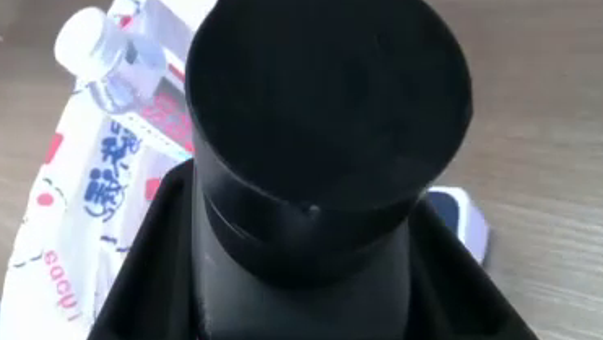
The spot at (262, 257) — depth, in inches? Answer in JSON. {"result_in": 2.9}
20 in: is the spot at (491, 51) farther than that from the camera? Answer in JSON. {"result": false}
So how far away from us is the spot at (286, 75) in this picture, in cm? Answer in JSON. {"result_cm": 6.2}
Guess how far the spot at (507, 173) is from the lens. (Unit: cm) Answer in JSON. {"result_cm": 37.0}
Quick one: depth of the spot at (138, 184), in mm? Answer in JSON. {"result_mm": 473}
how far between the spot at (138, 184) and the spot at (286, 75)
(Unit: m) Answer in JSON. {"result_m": 0.437}
